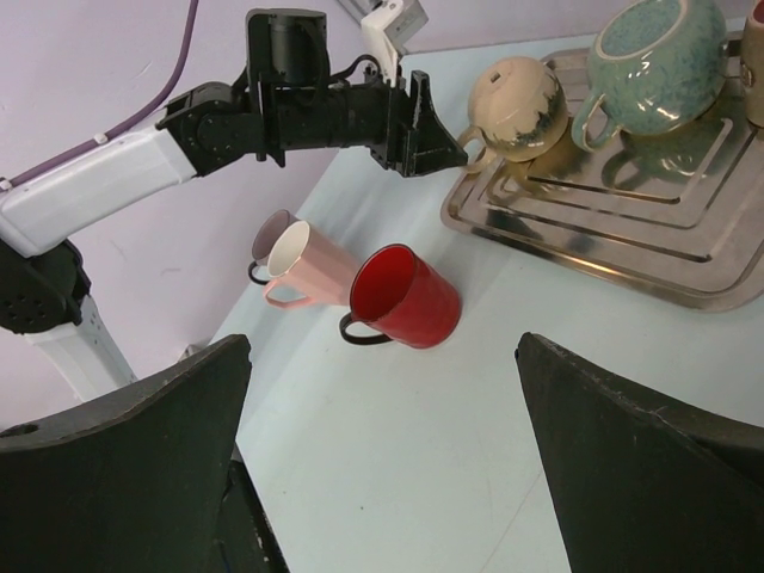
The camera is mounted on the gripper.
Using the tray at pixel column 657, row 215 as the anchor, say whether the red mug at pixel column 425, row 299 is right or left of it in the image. Left.
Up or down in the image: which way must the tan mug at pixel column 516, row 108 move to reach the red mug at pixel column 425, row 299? Down.
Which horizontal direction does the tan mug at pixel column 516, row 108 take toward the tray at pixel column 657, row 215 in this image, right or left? Right.
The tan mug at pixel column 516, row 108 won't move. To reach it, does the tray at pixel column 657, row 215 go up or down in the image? Up.
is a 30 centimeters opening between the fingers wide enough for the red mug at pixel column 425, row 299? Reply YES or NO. YES.
